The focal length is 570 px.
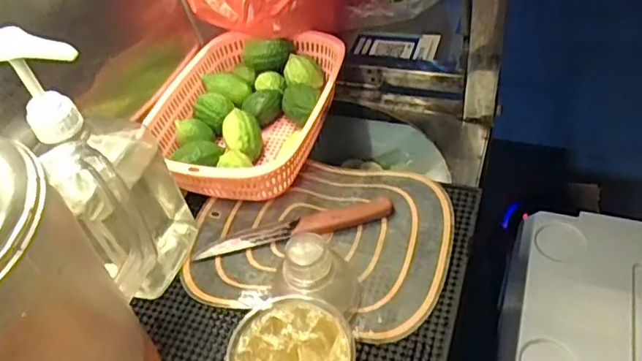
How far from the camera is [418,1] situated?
873 mm

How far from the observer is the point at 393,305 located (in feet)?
1.87

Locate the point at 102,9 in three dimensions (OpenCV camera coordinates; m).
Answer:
(-0.243, -0.191, 0.638)

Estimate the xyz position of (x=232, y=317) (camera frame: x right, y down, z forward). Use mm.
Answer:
(-90, 140, 585)

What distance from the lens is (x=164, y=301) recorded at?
1.985ft

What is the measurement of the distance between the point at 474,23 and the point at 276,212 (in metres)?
0.31

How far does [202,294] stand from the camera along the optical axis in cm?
60.1

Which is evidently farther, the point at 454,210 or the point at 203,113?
the point at 203,113

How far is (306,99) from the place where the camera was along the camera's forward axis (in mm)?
717

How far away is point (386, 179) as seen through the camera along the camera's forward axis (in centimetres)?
68.5

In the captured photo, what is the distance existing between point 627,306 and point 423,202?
0.33 metres

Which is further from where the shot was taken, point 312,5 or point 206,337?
point 312,5

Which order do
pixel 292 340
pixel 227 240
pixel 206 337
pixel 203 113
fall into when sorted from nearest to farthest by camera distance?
pixel 292 340
pixel 206 337
pixel 227 240
pixel 203 113

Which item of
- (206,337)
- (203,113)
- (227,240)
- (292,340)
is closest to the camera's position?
(292,340)

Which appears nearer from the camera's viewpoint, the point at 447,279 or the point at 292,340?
the point at 292,340

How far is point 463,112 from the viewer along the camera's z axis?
2.411ft

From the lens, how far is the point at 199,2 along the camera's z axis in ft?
2.43

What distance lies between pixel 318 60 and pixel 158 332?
41.8 centimetres

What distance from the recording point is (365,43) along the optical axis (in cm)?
87.6

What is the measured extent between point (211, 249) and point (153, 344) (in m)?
0.12

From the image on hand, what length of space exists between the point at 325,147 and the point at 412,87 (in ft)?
0.59

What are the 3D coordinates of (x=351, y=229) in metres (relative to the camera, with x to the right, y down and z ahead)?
(0.034, 0.055, 0.634)

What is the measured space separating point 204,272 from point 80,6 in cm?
30.8
